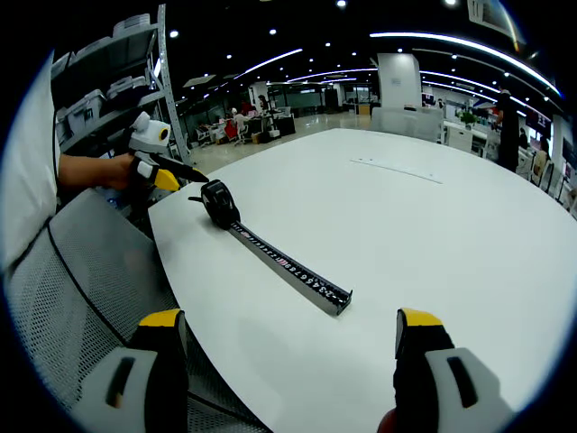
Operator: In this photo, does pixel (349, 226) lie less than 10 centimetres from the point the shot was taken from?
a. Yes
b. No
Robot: b
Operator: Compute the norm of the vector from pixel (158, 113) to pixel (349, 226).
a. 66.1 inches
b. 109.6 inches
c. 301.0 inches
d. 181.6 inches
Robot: a
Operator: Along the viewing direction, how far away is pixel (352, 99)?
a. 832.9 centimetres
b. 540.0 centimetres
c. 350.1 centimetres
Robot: b
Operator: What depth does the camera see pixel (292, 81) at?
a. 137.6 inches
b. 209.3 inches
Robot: b
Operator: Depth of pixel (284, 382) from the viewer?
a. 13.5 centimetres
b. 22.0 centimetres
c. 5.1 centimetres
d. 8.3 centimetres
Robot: a
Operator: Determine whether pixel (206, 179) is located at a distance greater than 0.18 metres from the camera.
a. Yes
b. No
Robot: a
